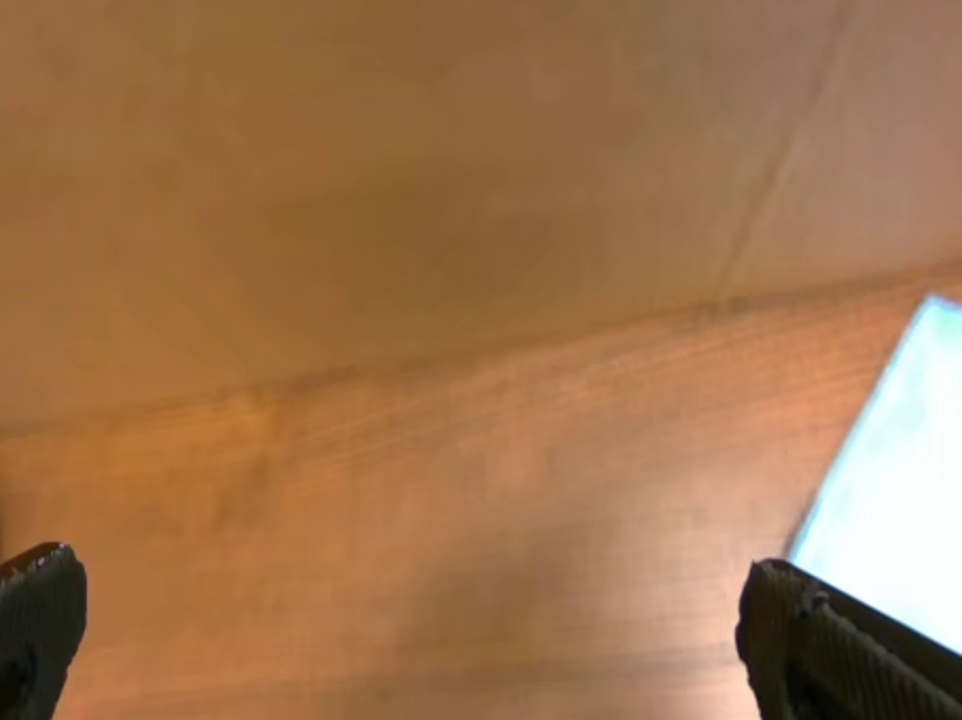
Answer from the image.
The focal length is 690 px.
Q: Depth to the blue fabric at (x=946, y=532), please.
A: 295 millimetres.
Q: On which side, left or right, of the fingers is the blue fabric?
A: Right.
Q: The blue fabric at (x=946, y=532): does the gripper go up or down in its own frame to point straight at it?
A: Down.
